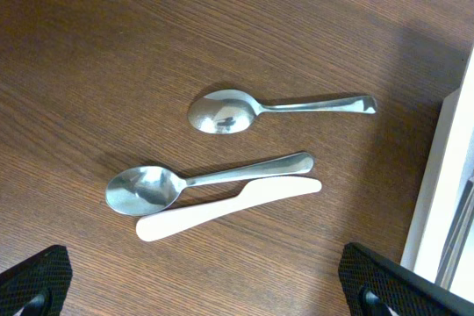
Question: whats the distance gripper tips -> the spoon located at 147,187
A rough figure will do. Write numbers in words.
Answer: one hundred fifty-six millimetres

